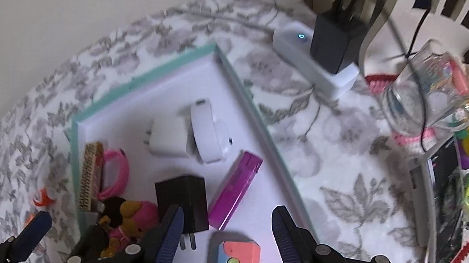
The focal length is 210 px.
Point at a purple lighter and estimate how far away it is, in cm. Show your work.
Location: (236, 190)
Endpoints: (213, 227), (255, 155)
Size in the image = √((255 − 213)² + (227 − 155)²) = 83 px
True size ≈ 7.9 cm
Distance from the camera = focal length × true size ÷ size in the image = 210 × 7.9 ÷ 83 = 20.0 cm
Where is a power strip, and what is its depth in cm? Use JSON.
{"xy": [317, 68], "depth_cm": 20.6}
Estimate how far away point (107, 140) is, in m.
0.248
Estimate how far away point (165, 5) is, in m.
0.340
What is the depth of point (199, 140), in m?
0.178
